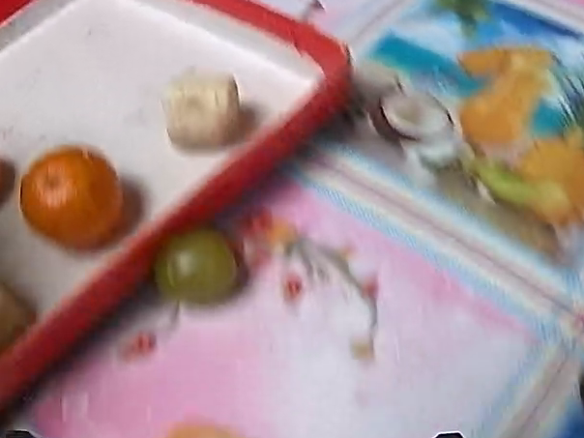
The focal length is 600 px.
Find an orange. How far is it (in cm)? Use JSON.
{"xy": [72, 190], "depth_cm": 19.5}
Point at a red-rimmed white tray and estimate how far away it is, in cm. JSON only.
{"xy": [72, 55], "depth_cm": 28.4}
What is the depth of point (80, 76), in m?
0.273
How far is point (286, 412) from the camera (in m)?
0.175
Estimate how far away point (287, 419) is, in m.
0.175
